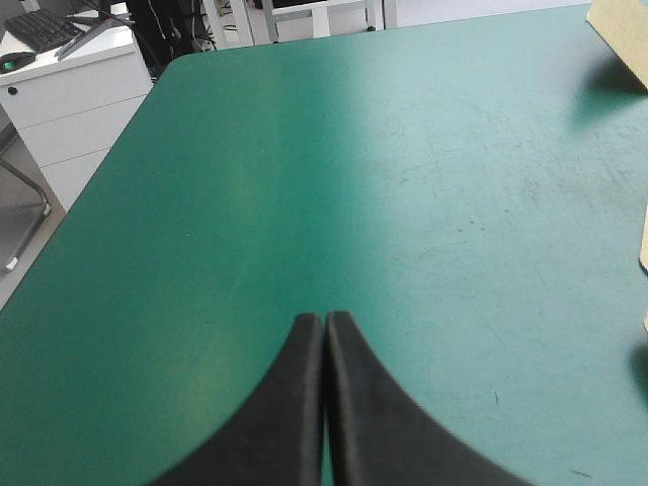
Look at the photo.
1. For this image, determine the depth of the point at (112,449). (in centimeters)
29.6
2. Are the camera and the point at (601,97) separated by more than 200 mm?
yes
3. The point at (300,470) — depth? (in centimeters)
6.1
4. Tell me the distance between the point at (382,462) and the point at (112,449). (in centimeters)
28.7
